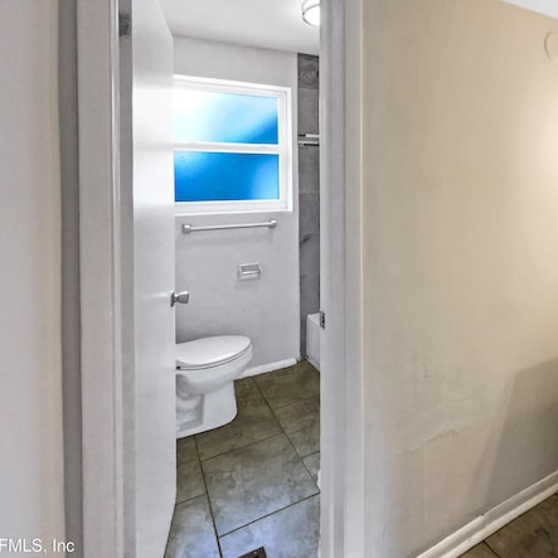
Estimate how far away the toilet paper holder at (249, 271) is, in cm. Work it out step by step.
Opposite edges: (237, 271), (261, 271)
Real size ≈ 17.8 cm
Size in the image = 261 − 237 = 24 px
Focal length ≈ 370 px
Depth = focal length × real size ÷ size in the image = 370 × 17.8 ÷ 24 = 274.4 cm
